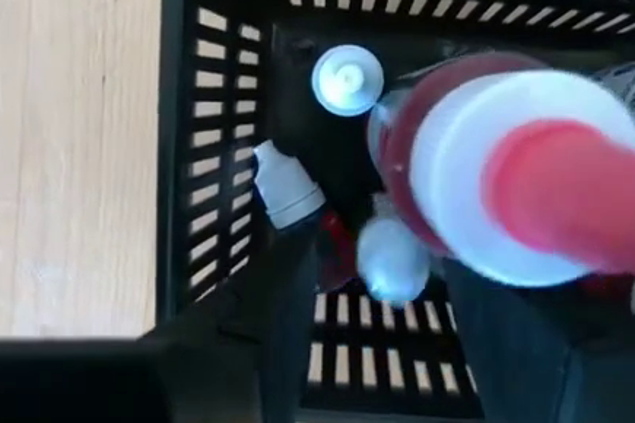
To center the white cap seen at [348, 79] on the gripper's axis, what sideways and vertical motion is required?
0.3 inches to the left / 1.4 inches up
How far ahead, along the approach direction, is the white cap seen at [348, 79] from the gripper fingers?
roughly 0.6 inches
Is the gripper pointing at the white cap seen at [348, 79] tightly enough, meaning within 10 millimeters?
no
